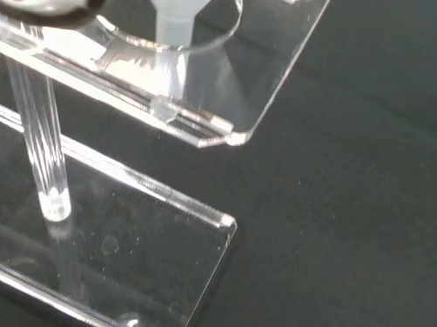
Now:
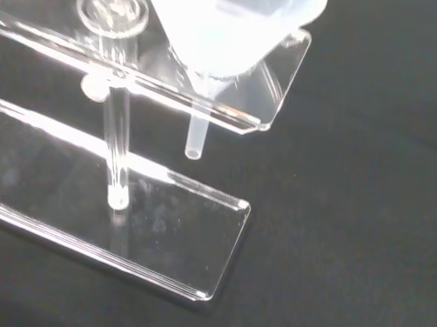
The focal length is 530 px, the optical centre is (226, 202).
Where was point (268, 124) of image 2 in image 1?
[245, 134]
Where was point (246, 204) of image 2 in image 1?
[231, 220]
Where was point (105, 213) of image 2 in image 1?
[39, 224]
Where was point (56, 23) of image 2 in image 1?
out of view
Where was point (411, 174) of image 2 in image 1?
out of view
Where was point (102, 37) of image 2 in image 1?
out of view
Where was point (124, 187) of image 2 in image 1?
[63, 192]
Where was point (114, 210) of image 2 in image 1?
[49, 221]
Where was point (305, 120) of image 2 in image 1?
[316, 111]
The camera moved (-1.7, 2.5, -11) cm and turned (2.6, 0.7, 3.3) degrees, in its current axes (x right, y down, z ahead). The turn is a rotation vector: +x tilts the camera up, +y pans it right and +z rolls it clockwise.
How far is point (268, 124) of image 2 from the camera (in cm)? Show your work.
Match in image 1: (245, 134)
Lens distortion: small
Corrected for the turn = (245, 134) rotated by (-2.6, -0.7, -3.3) degrees = (235, 158)
Disparity in y = 158 - 124 = 34 px
Pixels from centre = 158 - 202 = -44 px
Depth = (focal length · move down - pixels from centre · move ahead) / disparity = (530 · 2.5 - (-44) · (-11)) / 34 = (1325 - 484) / 34 = 841 / 34 = 24.7 cm
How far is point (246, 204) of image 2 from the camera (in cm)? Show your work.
Match in image 1: (231, 220)
Lens distortion: small
Corrected for the turn = (231, 220) rotated by (-2.6, -0.7, -3.3) degrees = (226, 244)
Disparity in y = 244 - 204 = 40 px
Pixels from centre = 244 - 202 = 42 px
Depth = (focal length · move down - pixels from centre · move ahead) / disparity = (530 · 2.5 - 42 · (-11)) / 40 = (1325 - (-462)) / 40 = 1787 / 40 = 44.7 cm
